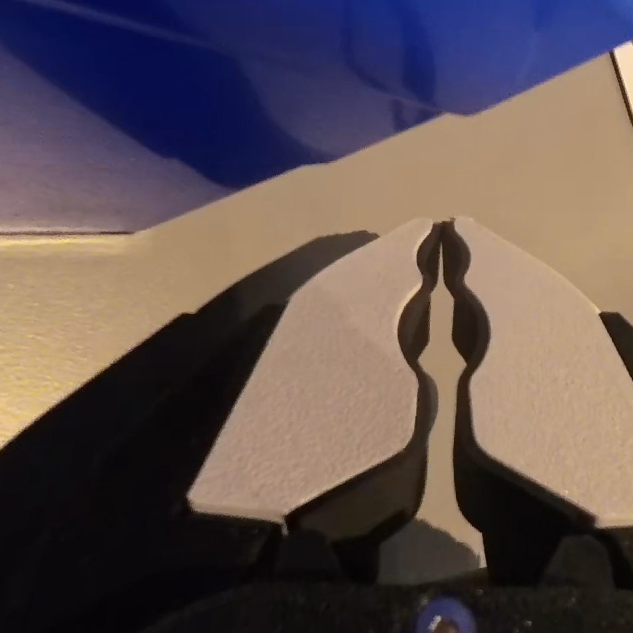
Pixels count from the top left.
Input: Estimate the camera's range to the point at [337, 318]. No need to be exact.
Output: 0.09 m
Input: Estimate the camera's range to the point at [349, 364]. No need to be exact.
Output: 0.08 m
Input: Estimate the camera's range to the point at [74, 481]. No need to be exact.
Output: 0.11 m
